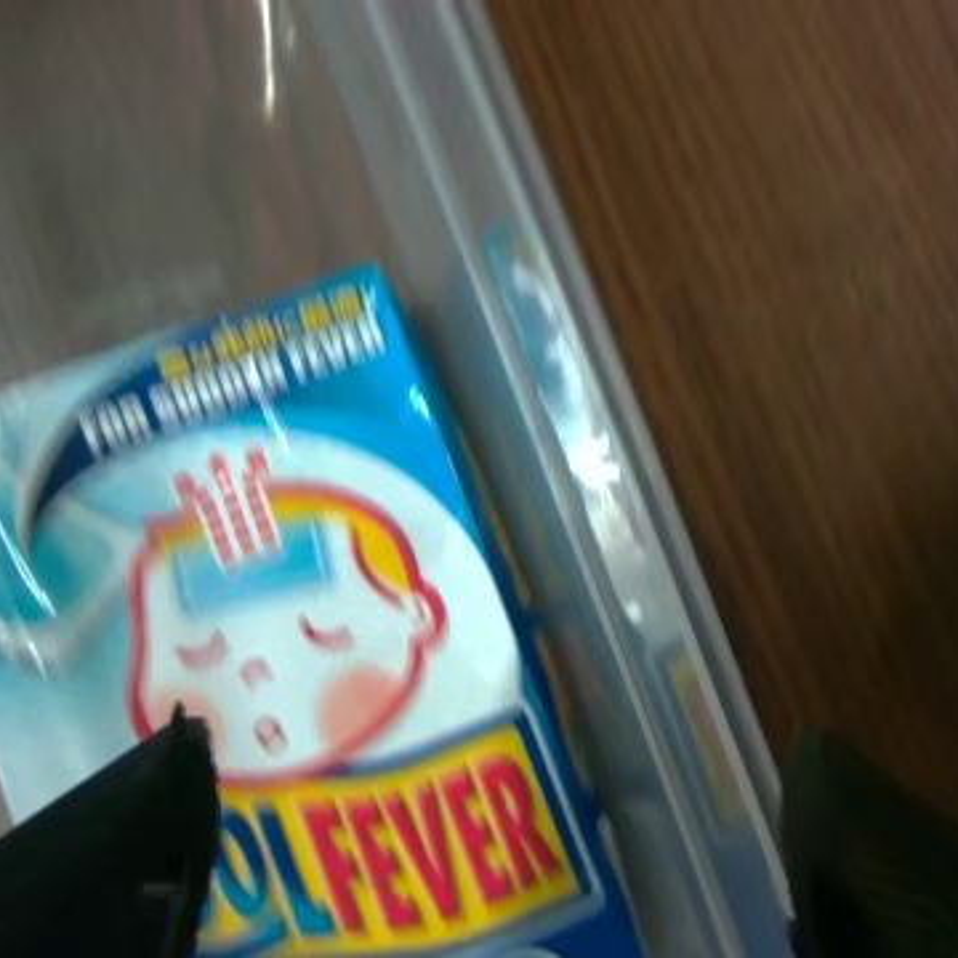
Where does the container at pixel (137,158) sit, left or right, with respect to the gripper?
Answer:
Left for the container at pixel (137,158).
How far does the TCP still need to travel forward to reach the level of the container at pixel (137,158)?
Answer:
0.147 m more.
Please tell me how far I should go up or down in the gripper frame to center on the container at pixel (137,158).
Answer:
It's 0.055 m up.
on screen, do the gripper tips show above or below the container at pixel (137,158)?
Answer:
The gripper tips appear below the container at pixel (137,158) in the image.
